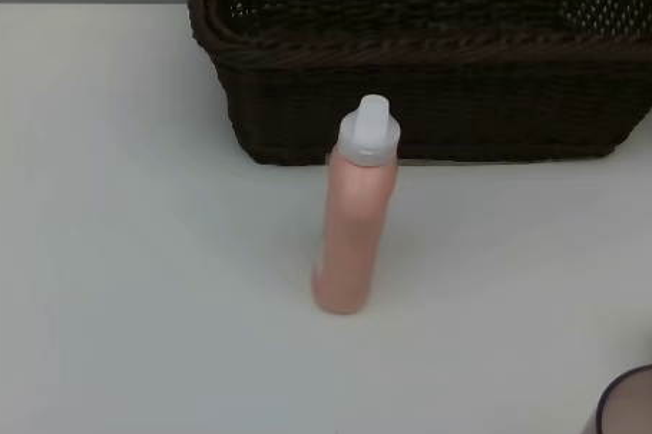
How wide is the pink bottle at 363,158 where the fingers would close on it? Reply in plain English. That'd be about 0.028 meters.
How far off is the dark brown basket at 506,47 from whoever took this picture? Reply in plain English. 0.457 meters, roughly.
